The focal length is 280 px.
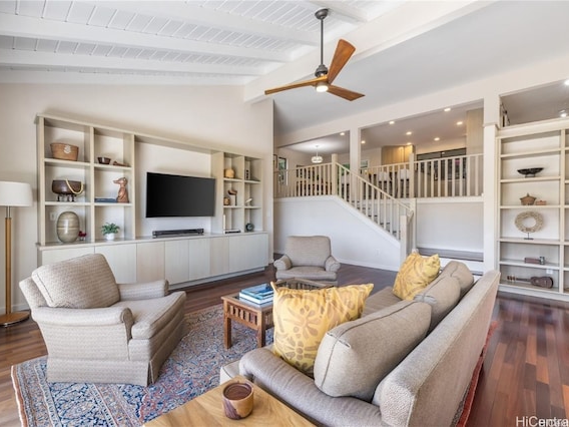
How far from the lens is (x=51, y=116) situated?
10.6ft

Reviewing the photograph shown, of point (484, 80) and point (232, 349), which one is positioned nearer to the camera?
point (232, 349)

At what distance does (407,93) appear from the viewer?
229 inches

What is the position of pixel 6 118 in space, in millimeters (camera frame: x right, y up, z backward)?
(-3266, 1113, -3227)

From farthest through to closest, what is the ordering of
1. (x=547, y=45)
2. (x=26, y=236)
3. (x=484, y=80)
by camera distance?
1. (x=484, y=80)
2. (x=547, y=45)
3. (x=26, y=236)

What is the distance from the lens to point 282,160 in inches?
434

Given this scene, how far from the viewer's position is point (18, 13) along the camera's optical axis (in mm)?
2565

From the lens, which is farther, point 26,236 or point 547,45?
point 547,45

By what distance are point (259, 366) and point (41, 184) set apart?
3.53m

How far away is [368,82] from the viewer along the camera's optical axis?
5330 mm

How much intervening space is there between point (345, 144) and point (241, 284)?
707 cm

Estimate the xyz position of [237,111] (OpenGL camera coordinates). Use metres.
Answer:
(-0.93, 2.03, -5.61)

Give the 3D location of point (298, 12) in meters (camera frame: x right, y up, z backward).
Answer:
(0.16, 2.38, -3.34)

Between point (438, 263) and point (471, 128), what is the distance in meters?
5.65

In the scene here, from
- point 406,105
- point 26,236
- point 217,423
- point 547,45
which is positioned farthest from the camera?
point 406,105

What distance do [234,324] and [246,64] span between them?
158 inches

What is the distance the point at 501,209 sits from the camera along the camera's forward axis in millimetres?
4539

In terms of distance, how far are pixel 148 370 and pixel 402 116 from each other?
642 cm

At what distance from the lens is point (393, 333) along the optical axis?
110 centimetres

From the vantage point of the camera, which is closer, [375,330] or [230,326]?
[375,330]

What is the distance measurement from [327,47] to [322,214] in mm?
3737

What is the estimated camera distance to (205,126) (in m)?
5.10

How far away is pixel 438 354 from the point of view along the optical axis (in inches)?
39.9
